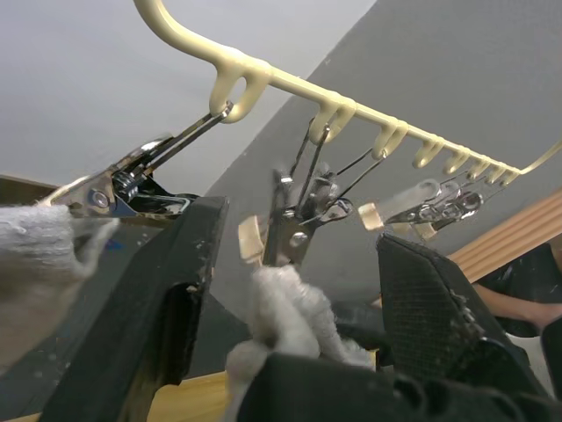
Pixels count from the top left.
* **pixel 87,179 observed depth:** 150 mm.
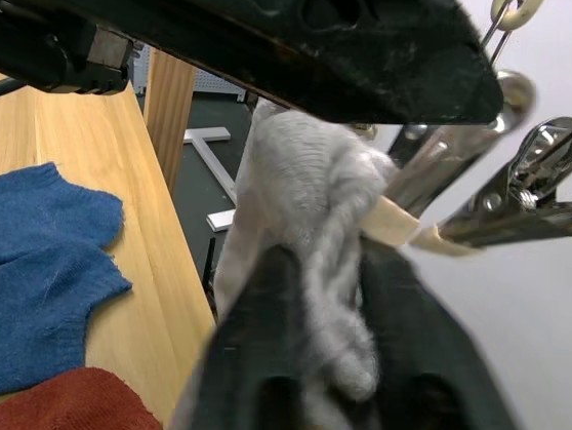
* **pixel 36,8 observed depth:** 79 mm.
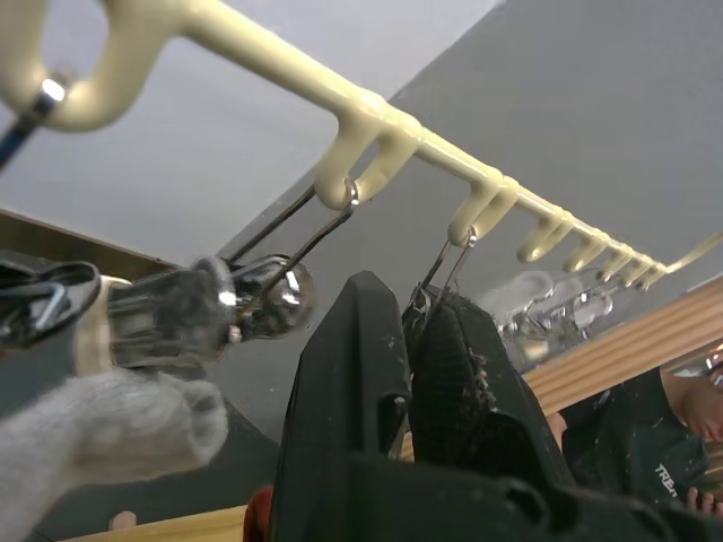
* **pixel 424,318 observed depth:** 88 mm.
